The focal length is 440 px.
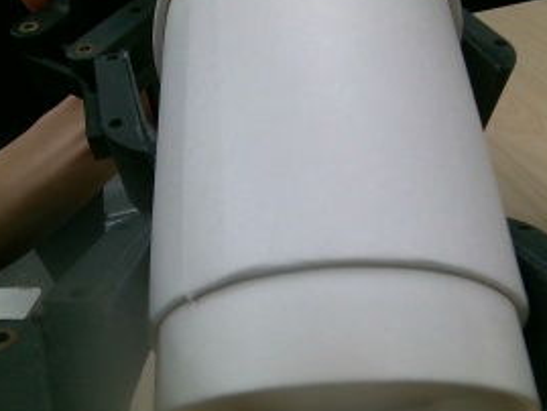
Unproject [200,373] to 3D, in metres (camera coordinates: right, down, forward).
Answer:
(-0.009, 0.020, 0.052)

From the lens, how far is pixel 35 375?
0.047 metres

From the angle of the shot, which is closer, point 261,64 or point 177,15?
point 261,64

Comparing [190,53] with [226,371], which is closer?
[226,371]

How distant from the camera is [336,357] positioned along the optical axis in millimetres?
46

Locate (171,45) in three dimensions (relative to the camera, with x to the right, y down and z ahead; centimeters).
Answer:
(-2.0, -3.1, 8.6)

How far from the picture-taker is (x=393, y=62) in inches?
2.60

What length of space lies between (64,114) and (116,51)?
0.185 metres

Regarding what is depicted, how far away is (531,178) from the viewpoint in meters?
0.253

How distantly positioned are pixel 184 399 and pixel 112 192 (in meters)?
0.381

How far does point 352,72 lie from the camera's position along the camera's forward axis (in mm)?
63

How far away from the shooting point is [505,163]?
0.268m

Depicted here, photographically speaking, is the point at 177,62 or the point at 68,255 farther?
the point at 68,255

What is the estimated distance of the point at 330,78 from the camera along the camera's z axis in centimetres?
6.3

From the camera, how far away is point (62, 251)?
0.425 m

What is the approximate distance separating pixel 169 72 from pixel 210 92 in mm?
20

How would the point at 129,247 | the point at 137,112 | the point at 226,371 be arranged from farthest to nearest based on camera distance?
1. the point at 137,112
2. the point at 129,247
3. the point at 226,371

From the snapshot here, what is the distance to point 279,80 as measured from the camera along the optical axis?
0.064 meters

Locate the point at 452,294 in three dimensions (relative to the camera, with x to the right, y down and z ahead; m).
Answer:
(0.021, 0.010, 0.052)

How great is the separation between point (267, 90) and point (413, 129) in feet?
0.070

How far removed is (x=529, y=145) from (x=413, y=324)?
27.6cm

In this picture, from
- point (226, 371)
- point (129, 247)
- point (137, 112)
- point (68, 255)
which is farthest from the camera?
point (68, 255)
